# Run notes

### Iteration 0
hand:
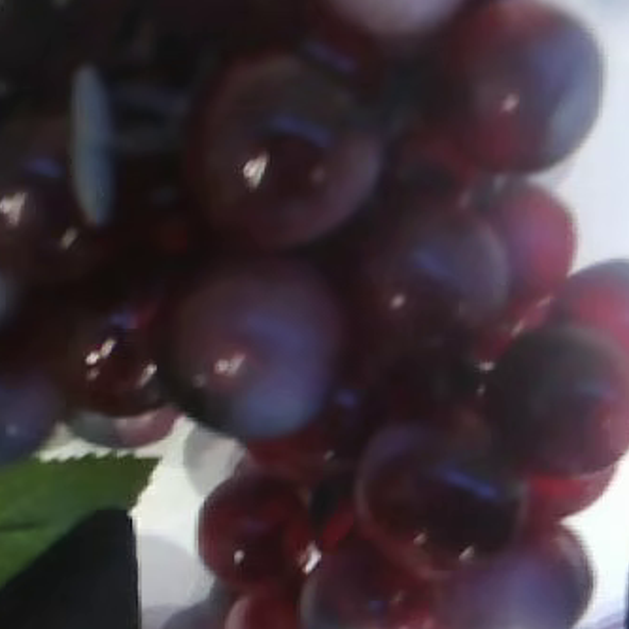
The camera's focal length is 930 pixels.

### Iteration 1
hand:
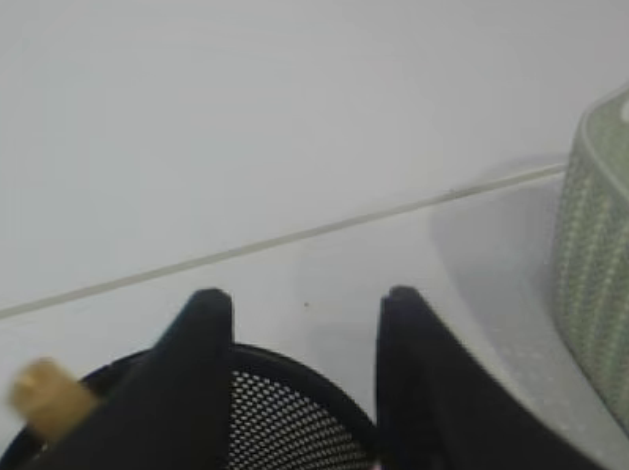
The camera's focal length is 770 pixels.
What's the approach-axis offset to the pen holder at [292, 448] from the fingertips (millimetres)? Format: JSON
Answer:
{"estimate_mm": 38}
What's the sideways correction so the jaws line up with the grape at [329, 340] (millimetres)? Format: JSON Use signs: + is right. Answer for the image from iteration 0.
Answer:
{"right_mm": -6}
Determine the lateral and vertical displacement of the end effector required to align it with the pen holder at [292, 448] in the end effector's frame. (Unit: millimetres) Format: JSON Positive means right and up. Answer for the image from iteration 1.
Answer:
{"right_mm": -2, "up_mm": -56}
